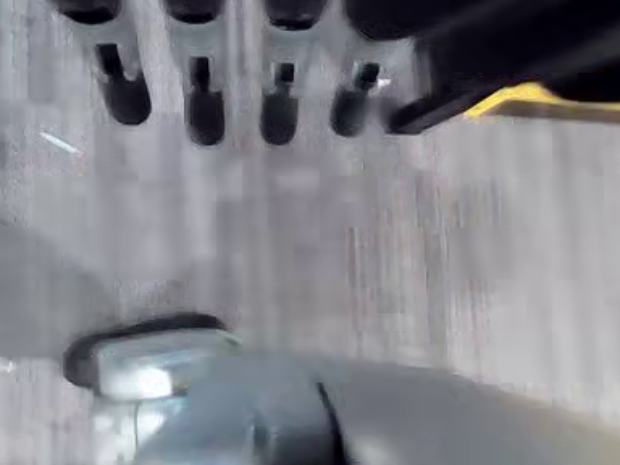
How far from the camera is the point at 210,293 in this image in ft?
1.776

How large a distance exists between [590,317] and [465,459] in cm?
69.8

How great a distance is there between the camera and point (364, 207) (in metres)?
0.603

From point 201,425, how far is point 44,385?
44.6cm

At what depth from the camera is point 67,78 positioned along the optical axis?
0.516m

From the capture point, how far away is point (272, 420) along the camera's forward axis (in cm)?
9.2

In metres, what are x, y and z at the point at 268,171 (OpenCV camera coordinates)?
(-0.048, -0.069, 0.569)

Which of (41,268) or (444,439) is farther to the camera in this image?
(41,268)

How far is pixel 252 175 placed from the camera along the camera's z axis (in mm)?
564

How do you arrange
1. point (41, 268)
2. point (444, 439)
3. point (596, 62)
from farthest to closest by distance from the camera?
point (41, 268)
point (596, 62)
point (444, 439)

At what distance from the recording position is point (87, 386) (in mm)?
501

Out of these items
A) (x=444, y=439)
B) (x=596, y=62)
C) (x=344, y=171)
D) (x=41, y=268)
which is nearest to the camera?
(x=444, y=439)

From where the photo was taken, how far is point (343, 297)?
0.586 metres

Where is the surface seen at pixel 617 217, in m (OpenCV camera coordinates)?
(0.406, -0.020, 0.720)

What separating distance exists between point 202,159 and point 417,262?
28.4 cm

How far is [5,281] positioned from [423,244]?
1.553 feet

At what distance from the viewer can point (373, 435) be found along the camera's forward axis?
0.291 ft

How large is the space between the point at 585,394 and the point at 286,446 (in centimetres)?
70.1

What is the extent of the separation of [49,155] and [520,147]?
575mm

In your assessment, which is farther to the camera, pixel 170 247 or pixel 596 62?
pixel 170 247

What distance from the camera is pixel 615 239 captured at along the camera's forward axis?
716 millimetres

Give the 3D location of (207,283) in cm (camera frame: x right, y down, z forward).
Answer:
(-11.4, 5.7, 54.1)
